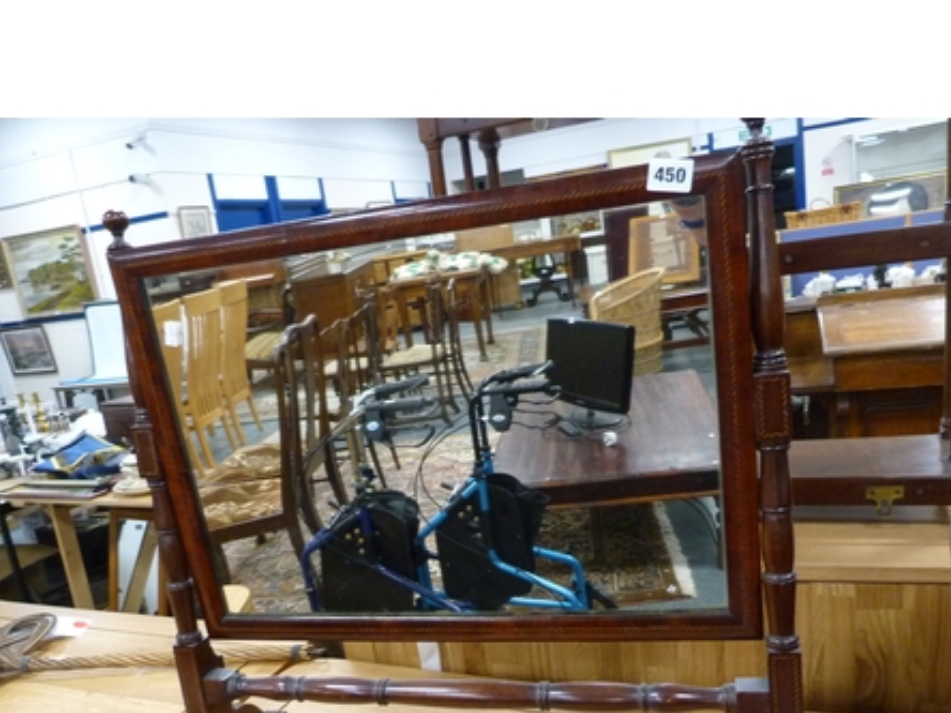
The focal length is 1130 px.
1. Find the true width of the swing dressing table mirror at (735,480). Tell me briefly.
Around 18.9 in, I'd say.
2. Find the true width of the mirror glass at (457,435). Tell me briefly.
Around 19.3 in, I'd say.
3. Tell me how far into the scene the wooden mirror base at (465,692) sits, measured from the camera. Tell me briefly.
Roughly 37.5 in from the viewpoint.
